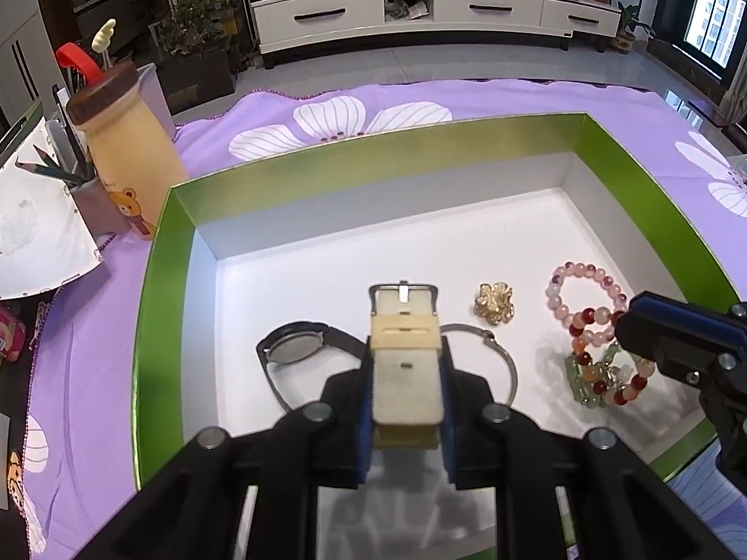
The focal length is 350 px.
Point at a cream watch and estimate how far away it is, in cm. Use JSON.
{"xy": [405, 345], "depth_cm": 10.6}
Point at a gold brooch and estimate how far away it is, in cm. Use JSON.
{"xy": [495, 303], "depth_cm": 18.9}
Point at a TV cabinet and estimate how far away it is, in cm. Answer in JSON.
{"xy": [434, 15], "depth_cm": 139.5}
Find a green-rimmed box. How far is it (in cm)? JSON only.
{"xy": [166, 260], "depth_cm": 14.9}
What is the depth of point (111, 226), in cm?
23.6
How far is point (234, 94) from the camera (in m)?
1.326
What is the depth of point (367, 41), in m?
1.474
